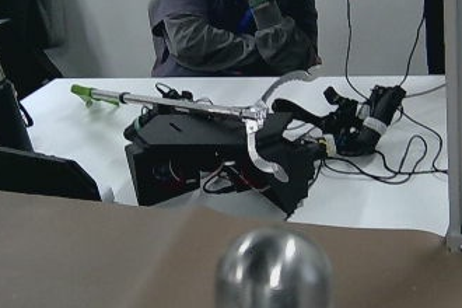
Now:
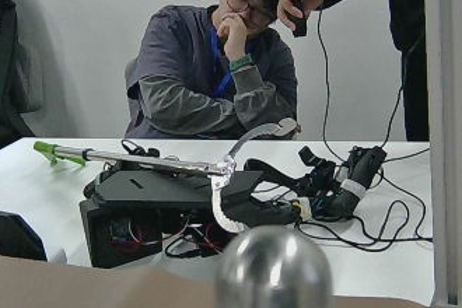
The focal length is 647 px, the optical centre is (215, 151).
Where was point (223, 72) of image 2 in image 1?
[244, 7]
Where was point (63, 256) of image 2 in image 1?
[111, 194]
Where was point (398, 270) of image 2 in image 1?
[416, 201]
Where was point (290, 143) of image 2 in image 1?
[315, 83]
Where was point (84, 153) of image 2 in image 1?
[121, 96]
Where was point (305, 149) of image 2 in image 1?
[330, 89]
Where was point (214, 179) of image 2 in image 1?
[249, 123]
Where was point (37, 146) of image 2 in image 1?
[74, 89]
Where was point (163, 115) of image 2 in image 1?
[188, 52]
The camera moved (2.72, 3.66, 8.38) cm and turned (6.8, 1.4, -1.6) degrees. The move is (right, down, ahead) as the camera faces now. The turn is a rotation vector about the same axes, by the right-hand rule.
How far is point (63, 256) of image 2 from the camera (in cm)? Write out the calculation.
In image 1: (111, 194)
Lens distortion: small
With the camera's turn undone = (111, 194) rotated by (-6.8, -1.4, 1.6) degrees = (91, 269)
Disparity in x = 91 - 63 = 28 px
Pixels from centre = 91 - 215 = -124 px
Depth = (focal length × move right - pixels from centre × move ahead) / disparity = (647 × 2.72 - (-124) × 8.38) / 28 = (1759.84 - (-1039.12)) / 28 = 2798.96 / 28 = 100.0 cm
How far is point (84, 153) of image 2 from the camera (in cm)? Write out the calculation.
In image 1: (121, 96)
Lens distortion: small
With the camera's turn undone = (121, 96) rotated by (-6.8, -1.4, 1.6) degrees = (106, 170)
Disparity in x = 106 - 84 = 22 px
Pixels from centre = 106 - 215 = -109 px
Depth = (focal length × move right - pixels from centre × move ahead) / disparity = (647 × 2.72 - (-109) × 8.38) / 22 = (1759.84 - (-913.42)) / 22 = 2673.26 / 22 = 121.5 cm
